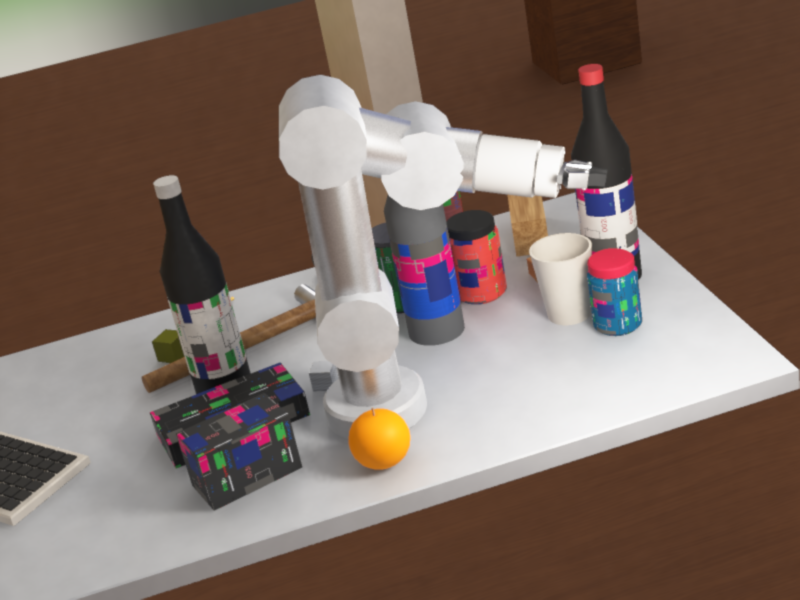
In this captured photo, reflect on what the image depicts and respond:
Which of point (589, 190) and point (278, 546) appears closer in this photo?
point (278, 546)

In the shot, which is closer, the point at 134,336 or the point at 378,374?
the point at 378,374

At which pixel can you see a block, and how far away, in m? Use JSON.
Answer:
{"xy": [168, 346], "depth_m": 1.829}

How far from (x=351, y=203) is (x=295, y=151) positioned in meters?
0.095

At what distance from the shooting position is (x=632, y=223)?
69.87 inches

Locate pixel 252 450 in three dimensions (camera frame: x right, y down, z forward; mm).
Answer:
(-168, 171, 1525)

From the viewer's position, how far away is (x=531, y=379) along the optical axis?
1.649 metres

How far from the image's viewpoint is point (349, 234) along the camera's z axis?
1.490m

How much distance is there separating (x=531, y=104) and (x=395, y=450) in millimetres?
3199

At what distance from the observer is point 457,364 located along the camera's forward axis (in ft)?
5.610

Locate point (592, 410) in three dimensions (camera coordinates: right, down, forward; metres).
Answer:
(0.225, 0.129, 1.568)

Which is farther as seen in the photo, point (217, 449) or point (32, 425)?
point (32, 425)

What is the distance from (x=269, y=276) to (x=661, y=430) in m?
2.327

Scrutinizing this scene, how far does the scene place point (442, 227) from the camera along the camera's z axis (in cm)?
170.0

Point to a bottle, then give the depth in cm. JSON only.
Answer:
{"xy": [610, 152], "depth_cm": 171.8}

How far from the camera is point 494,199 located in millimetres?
3951

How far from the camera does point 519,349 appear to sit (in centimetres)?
171.5

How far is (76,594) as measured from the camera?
1439 millimetres

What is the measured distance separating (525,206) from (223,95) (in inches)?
135.83
